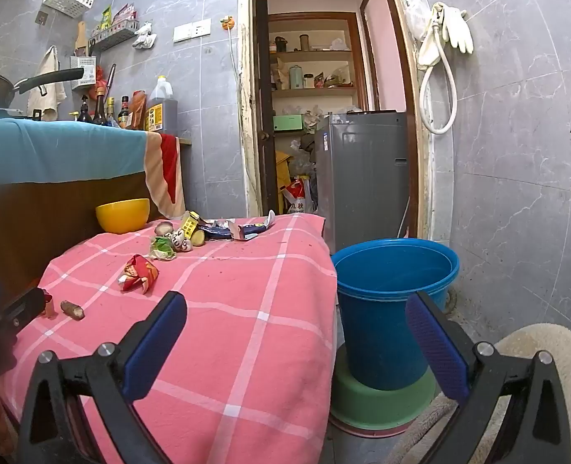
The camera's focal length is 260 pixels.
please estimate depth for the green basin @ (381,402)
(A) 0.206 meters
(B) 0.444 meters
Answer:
(B)
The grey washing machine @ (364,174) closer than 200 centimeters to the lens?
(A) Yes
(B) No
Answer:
(A)
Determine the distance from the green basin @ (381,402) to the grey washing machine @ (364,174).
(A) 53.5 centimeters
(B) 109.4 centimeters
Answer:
(B)
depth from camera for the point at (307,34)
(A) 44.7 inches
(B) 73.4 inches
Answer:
(B)
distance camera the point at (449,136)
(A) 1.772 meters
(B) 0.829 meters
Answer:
(B)
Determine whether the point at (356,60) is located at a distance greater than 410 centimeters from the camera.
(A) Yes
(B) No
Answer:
(B)
